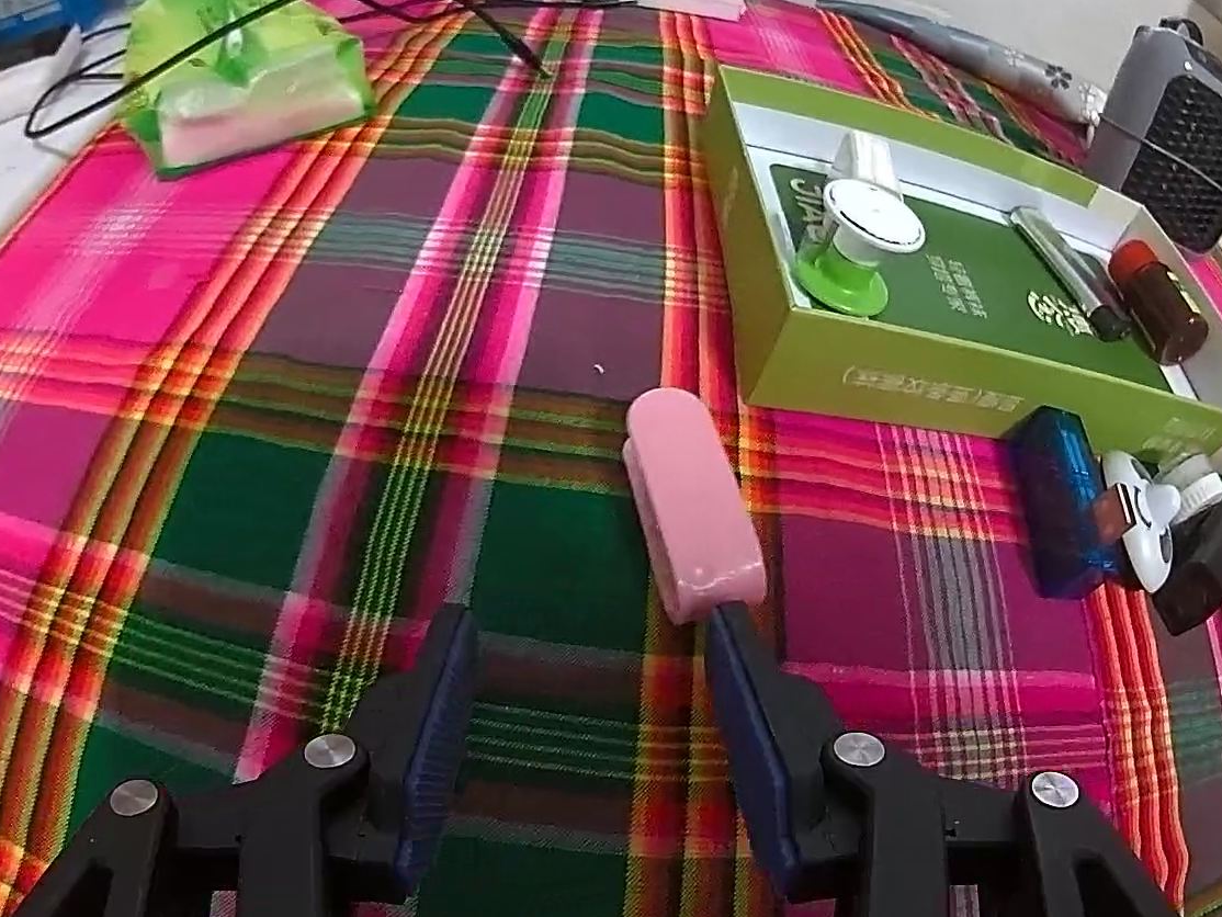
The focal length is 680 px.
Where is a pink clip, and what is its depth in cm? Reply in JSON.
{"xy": [693, 519], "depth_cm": 12.8}
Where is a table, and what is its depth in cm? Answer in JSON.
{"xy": [370, 382], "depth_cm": 16.5}
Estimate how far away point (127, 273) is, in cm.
18.1
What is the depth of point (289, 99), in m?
0.210
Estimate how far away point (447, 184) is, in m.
0.220
